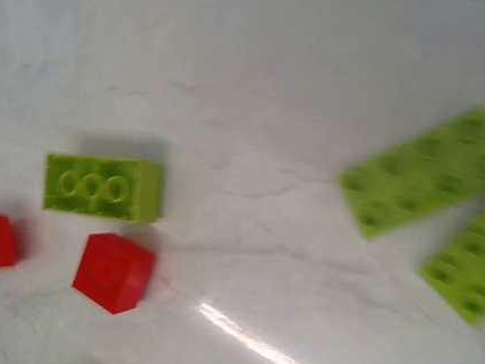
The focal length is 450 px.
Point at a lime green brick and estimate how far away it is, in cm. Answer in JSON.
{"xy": [83, 185], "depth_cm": 23.4}
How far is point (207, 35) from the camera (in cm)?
22.7
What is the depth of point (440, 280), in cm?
17.7
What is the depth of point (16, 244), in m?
0.284
